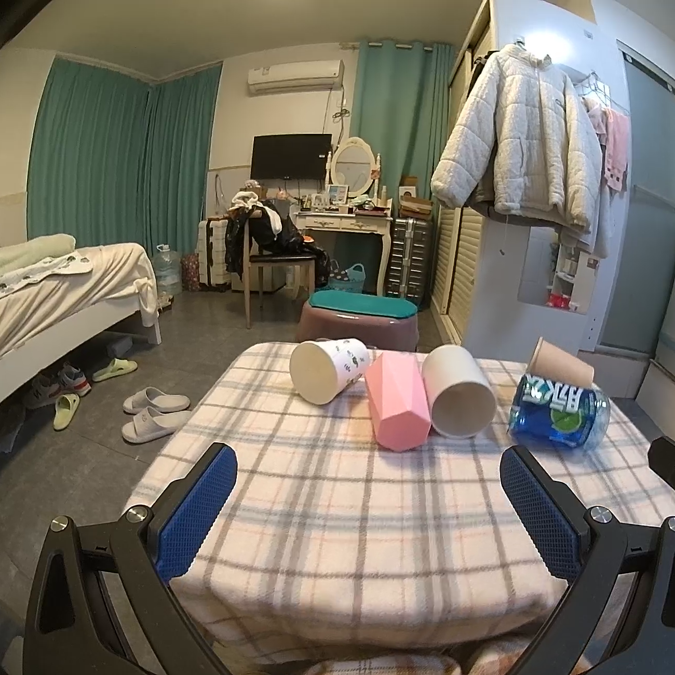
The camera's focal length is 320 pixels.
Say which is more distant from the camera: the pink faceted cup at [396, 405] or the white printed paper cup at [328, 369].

The white printed paper cup.

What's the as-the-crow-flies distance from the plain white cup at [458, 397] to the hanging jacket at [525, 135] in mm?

About 1061 millimetres.

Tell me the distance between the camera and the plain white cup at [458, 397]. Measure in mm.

About 303 millimetres.

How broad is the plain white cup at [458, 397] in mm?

About 62 millimetres.

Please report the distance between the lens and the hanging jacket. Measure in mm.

About 816 millimetres.

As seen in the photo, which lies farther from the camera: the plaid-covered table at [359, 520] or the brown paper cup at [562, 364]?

The brown paper cup.

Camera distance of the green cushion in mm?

About 878 millimetres.

